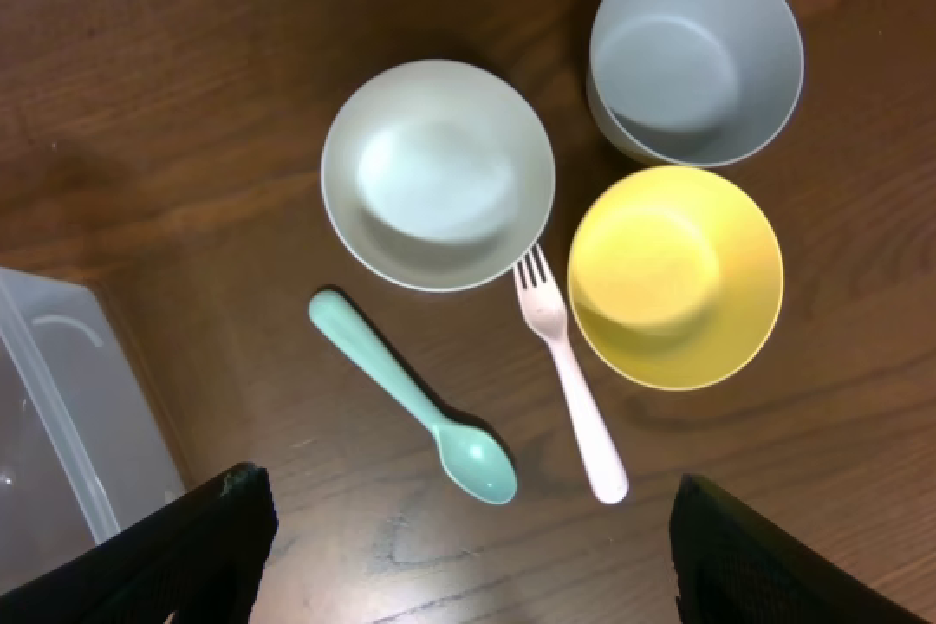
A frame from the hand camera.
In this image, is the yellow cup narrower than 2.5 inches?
No.

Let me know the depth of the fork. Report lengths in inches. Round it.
The camera sees the fork at a depth of 13 inches.

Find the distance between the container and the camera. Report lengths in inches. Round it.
The photo places the container at a depth of 12 inches.

